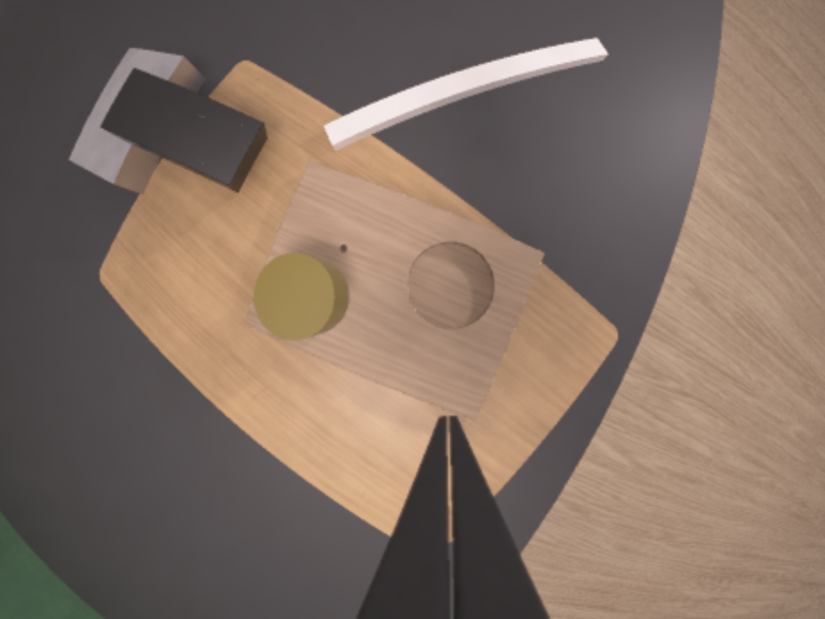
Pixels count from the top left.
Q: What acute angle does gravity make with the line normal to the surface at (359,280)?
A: 0°.
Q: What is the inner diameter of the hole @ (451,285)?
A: 5.2 cm.
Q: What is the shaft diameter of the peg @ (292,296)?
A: 4.5 cm.
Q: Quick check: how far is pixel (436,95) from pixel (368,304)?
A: 14.4 cm.
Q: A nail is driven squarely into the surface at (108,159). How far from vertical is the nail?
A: 0°.
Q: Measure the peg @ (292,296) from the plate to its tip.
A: 3.7 cm.
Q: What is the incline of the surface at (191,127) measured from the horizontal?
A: 22°.
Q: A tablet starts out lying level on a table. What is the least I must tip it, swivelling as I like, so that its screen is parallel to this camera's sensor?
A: 2°.
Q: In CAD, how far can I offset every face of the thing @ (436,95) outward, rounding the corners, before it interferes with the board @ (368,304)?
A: 1.6 cm.
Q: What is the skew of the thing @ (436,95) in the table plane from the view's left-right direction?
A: 25°.
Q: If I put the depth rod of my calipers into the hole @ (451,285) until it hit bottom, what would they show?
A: 0.8 cm.
